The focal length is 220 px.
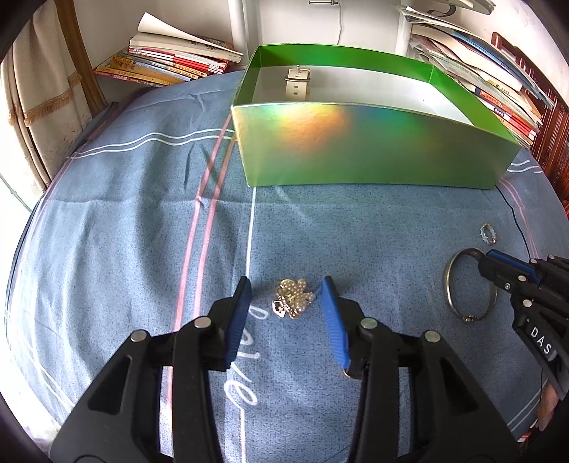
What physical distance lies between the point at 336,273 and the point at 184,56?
428 millimetres

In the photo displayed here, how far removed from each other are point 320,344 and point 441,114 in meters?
0.349

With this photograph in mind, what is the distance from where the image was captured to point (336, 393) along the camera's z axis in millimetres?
94

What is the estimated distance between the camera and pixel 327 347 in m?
0.110

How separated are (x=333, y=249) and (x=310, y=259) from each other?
17mm

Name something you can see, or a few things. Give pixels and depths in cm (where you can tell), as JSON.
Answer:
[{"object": "shiny green box", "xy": [355, 149], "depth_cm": 14.0}, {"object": "curtain", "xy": [36, 118]}, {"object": "blue cloth", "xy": [124, 231], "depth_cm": 15.5}, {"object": "bunched gold chain", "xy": [293, 297]}, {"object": "white watch strap", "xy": [297, 83], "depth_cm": 17.4}]

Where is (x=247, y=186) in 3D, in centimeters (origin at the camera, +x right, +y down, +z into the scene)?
(-3.0, -3.2, 17.6)

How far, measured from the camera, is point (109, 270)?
13.7 cm

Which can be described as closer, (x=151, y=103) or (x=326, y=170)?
(x=326, y=170)

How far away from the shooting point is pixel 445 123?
4.34 inches

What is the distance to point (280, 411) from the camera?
0.291 ft

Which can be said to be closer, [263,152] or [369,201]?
[263,152]

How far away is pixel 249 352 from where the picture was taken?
10.9 centimetres

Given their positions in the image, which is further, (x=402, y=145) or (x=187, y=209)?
(x=187, y=209)

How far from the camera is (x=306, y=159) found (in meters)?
0.149

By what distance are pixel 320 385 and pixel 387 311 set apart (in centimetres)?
6.1

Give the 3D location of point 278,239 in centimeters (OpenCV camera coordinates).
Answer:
(-0.4, 0.9, 14.9)

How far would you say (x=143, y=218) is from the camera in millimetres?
160
